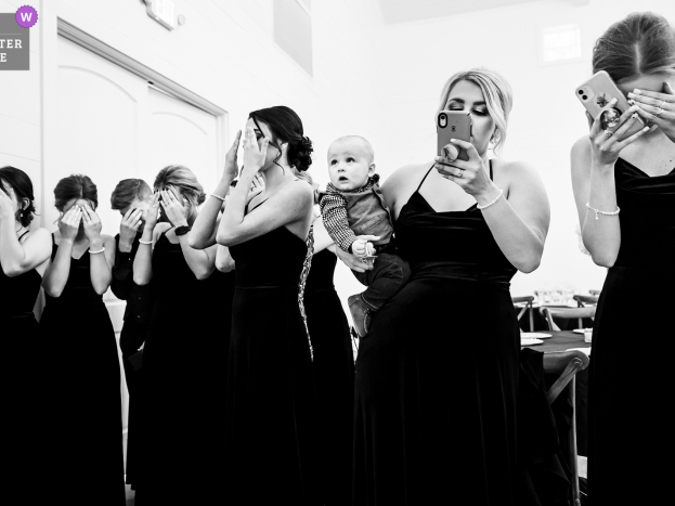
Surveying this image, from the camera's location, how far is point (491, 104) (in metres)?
1.47

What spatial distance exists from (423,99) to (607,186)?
8232mm

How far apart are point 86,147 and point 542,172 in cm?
678

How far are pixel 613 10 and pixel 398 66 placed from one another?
10.3 feet

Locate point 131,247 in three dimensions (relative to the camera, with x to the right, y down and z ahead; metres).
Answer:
(-1.06, -0.03, 3.04)

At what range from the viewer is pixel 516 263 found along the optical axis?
4.61 feet

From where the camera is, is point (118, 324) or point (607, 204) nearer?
point (607, 204)

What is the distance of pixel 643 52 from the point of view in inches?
52.7

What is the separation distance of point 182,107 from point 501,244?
3474 mm

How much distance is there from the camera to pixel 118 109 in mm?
3651

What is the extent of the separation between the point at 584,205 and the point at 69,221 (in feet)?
7.29

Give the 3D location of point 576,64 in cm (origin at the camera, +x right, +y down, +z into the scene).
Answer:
(341, -269, 842)

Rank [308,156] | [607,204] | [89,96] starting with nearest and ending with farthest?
[607,204] < [308,156] < [89,96]

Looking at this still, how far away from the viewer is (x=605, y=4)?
828cm

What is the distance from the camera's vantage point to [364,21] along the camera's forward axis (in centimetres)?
863

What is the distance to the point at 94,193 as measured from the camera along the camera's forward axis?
9.70 feet

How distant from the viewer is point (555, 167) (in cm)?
850

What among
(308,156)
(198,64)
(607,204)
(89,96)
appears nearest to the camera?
(607,204)

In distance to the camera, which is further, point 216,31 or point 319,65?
point 319,65

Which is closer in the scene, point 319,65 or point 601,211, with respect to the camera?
point 601,211

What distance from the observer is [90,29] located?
3.29 metres

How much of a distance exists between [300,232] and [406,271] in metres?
0.82

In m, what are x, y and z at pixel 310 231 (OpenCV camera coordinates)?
(-0.11, -0.09, 2.40)
